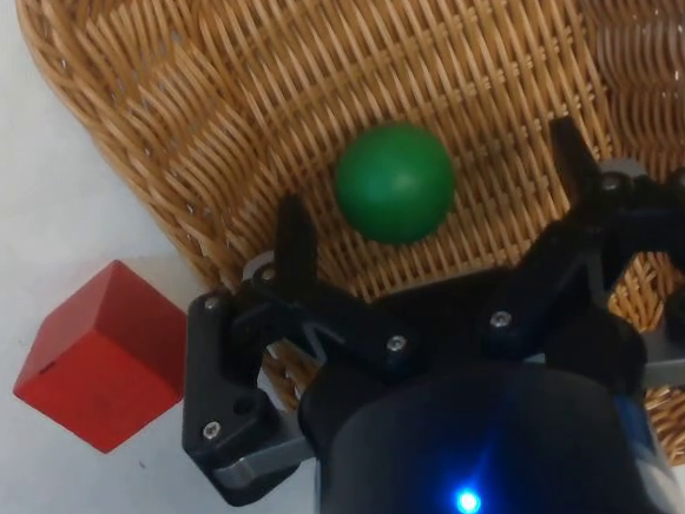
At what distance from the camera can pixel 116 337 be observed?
11.01 inches

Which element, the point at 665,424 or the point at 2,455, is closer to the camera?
the point at 665,424

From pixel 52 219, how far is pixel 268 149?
0.10 meters

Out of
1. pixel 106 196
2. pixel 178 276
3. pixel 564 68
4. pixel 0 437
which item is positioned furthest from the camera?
pixel 0 437

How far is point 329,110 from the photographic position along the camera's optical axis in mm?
271

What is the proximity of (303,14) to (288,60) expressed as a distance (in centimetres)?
1.7

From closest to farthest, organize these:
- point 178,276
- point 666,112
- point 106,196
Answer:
point 666,112
point 106,196
point 178,276

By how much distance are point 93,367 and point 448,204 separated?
0.495 ft

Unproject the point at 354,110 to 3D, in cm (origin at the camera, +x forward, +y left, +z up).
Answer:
(27.2, -0.4, 5.5)

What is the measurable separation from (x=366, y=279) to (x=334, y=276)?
0.050 ft

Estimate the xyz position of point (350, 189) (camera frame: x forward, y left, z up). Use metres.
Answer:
(0.254, -0.003, 0.024)

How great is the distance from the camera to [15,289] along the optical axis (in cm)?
32.0

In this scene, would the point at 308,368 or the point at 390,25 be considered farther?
the point at 308,368

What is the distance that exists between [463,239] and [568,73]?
77 millimetres

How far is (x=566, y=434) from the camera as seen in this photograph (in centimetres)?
10.9

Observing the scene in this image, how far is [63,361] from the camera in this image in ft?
0.91

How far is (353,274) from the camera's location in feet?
1.03

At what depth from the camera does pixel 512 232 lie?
30.8cm

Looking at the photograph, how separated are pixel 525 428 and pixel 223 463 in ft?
0.22

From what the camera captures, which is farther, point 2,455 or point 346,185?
point 2,455

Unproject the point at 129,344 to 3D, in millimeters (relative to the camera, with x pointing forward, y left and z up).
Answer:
(284, 84, -35)

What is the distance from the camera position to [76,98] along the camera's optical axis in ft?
0.71

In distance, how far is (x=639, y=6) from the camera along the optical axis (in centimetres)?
23.7
